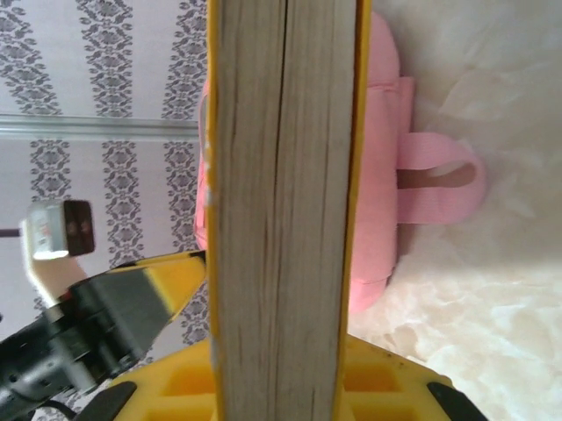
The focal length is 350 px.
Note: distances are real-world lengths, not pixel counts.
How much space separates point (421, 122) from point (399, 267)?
112 mm

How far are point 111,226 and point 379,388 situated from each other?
771mm

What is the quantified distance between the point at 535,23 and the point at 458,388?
0.223 metres

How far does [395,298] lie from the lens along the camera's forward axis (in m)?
0.282

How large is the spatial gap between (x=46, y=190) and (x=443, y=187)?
30.12 inches

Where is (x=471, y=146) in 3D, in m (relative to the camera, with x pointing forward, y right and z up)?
(0.211, 0.117, 0.042)

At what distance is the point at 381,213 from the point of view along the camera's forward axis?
231 millimetres

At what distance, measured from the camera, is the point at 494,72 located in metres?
0.194

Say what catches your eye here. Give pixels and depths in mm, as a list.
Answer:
- bag (382, 175): 225 mm

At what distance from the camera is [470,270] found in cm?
21.8

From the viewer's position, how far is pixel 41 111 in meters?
0.692

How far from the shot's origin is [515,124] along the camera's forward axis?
7.32 inches

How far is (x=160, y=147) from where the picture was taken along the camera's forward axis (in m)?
0.815

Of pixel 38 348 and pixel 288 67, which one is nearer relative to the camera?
pixel 288 67

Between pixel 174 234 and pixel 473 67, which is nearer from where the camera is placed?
pixel 473 67

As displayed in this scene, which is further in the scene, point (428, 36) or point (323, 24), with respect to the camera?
point (428, 36)

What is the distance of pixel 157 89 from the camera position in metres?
0.677

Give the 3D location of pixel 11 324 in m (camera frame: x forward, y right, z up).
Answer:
(0.635, -0.501, -0.204)
